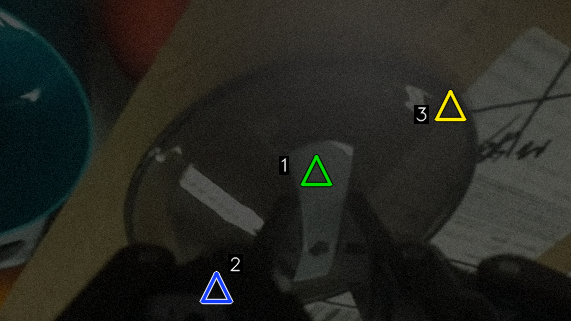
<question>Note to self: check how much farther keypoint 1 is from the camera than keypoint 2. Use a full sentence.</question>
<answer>Taking keypoint 2 as the reference, keypoint 1 is farther away by 0.05 metres.</answer>
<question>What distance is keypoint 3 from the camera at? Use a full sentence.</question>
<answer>Seen from the camera, keypoint 3 lies at a depth of 0.17 metres.</answer>
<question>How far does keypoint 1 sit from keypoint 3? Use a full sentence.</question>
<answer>The distance of keypoint 3 from keypoint 1 is about 0.04 metres.</answer>
